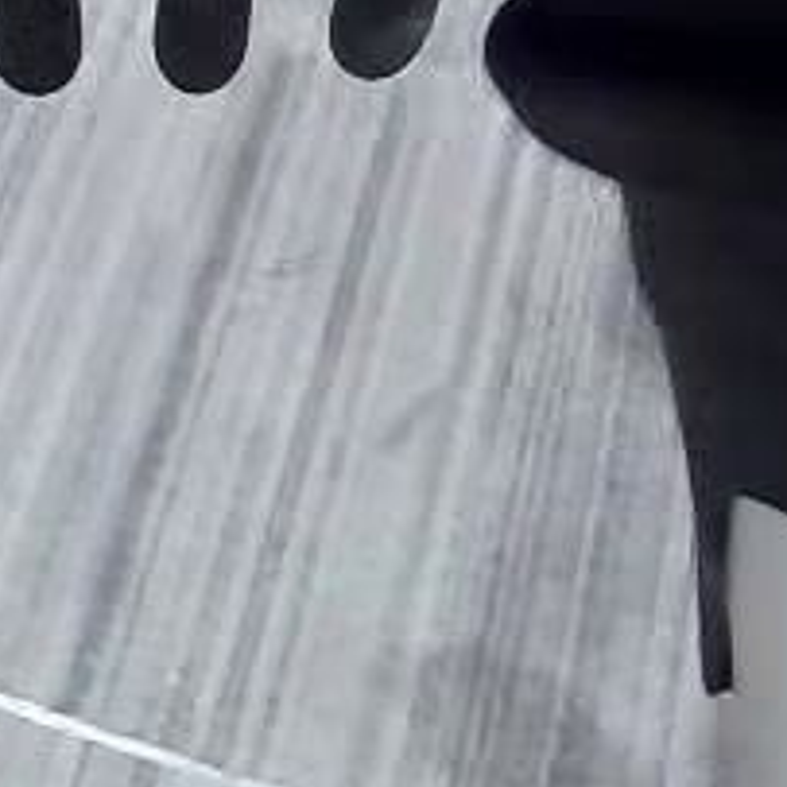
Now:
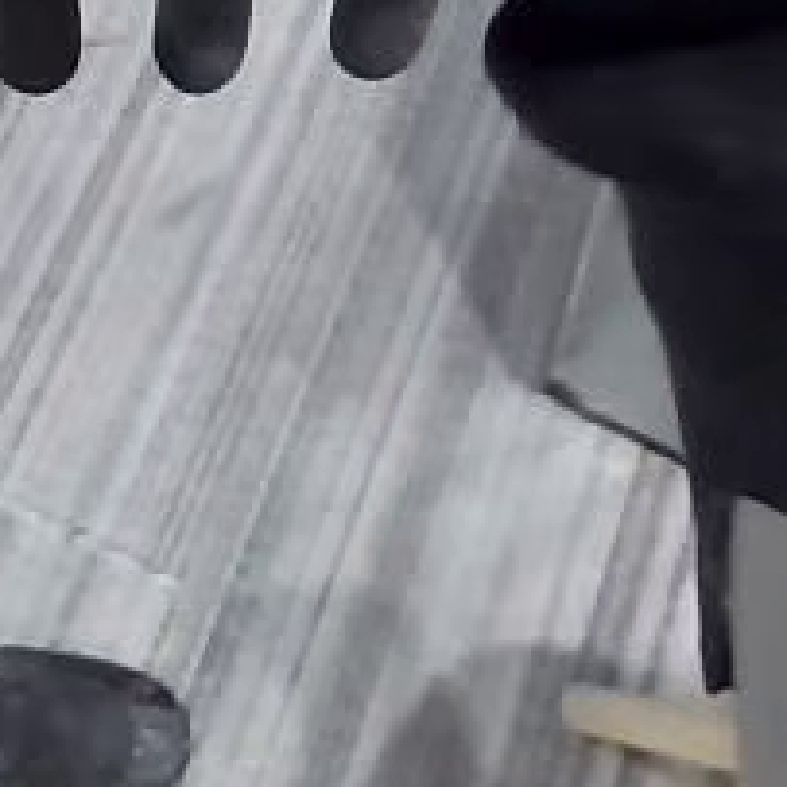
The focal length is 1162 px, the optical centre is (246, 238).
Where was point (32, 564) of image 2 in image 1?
out of view
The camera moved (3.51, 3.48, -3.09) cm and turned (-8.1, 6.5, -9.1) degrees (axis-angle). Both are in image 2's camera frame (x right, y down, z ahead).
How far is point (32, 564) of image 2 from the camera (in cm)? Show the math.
Match in image 1: out of view, so can't triangulate
Estimated depth ≈ 57.0 cm
